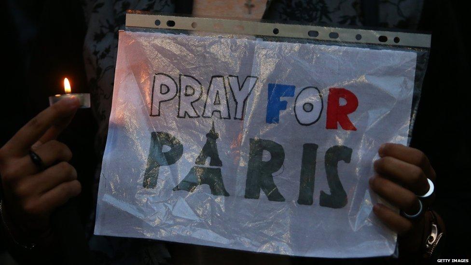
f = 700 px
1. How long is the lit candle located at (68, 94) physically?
Roughly 37 mm.
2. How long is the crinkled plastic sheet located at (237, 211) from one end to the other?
Roughly 300 mm.
